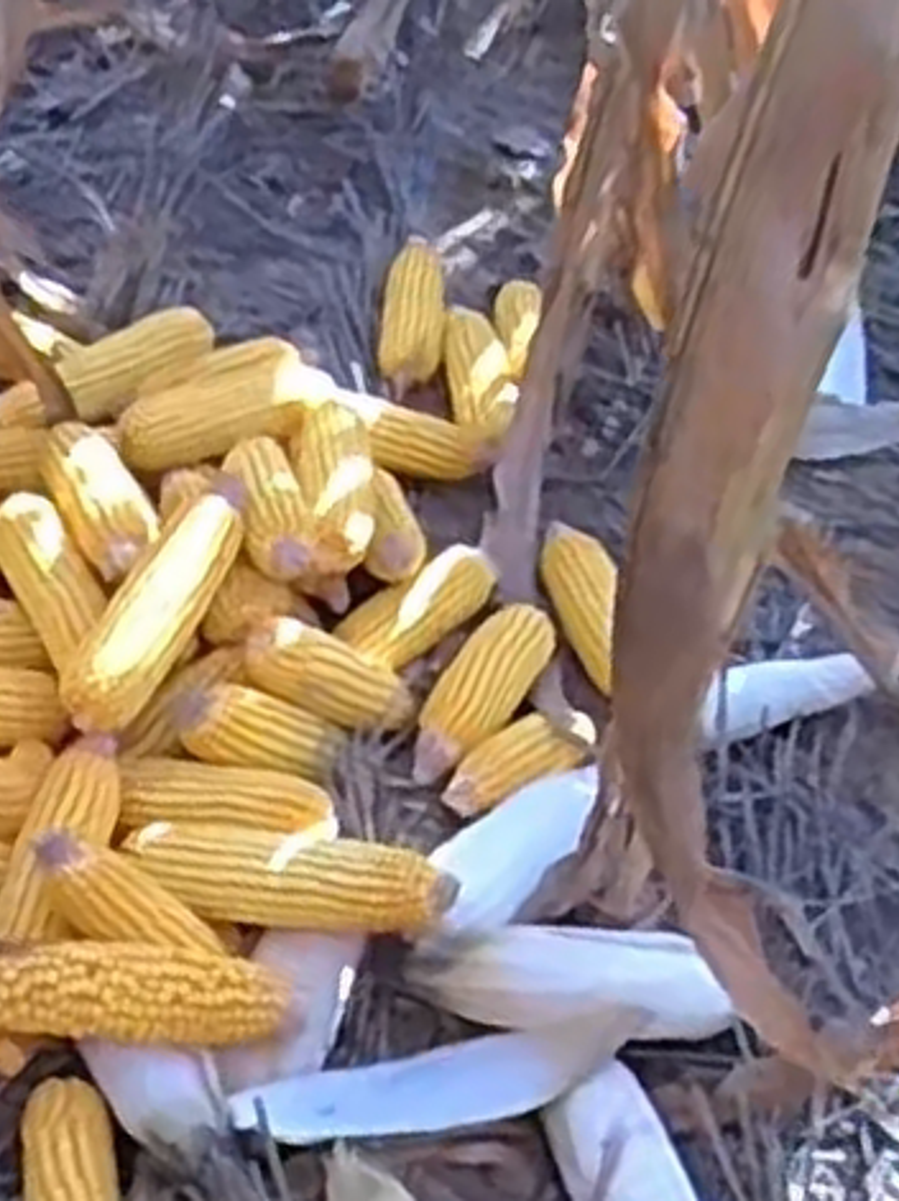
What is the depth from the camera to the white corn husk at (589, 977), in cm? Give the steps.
Edge pixels: (404, 973), (727, 993)
Actual size parallel to the image plane ≈ 19.2 cm
Size in pixels = √((727 - 404)² + (993 - 973)²) = 324 px
Focal length ≈ 1590 px
Depth = focal length · actual size / size in pixels = 1590 · 19.2 / 324 = 94.2 cm
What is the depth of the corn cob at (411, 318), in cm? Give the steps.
Edge pixels: (413, 237), (400, 398)
Actual size parallel to the image plane ≈ 15.0 cm
Size in pixels = √((413 - 400)² + (398 - 237)²) = 162 px
Depth = focal length · actual size / size in pixels = 1590 · 15.0 / 162 = 147.2 cm
